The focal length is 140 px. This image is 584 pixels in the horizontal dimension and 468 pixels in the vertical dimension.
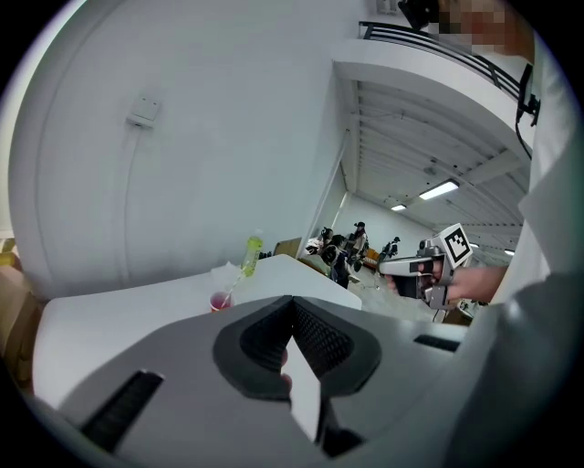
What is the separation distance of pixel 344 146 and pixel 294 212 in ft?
4.294

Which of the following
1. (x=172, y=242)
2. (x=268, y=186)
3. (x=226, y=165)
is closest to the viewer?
(x=172, y=242)

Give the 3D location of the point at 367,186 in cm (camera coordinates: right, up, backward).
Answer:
(247.6, 149.9, -405.7)

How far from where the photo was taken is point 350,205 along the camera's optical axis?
470.8 centimetres

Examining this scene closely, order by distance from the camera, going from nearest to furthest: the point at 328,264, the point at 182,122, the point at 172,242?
the point at 182,122, the point at 172,242, the point at 328,264

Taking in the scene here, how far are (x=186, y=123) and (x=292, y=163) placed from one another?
0.686m

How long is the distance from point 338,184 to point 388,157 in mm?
1350

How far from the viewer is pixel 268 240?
103.8cm

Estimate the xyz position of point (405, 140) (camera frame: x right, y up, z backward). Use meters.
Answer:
(1.545, 1.253, -1.336)

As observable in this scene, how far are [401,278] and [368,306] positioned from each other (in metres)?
3.016

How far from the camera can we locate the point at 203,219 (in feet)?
1.633

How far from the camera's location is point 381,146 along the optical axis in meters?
1.799

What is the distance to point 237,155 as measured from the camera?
50.5 centimetres

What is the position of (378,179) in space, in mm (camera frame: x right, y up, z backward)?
(2249, 1379, -3105)

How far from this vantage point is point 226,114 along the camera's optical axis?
1.221 feet

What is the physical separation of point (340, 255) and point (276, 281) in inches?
71.83

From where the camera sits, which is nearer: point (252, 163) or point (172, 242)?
point (172, 242)

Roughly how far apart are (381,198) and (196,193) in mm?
5243

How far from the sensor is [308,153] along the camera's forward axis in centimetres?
100.4

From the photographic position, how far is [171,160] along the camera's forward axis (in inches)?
11.89

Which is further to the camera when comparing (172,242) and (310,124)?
(310,124)

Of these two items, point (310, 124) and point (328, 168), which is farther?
point (328, 168)

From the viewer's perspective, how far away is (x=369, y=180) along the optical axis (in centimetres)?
348.2
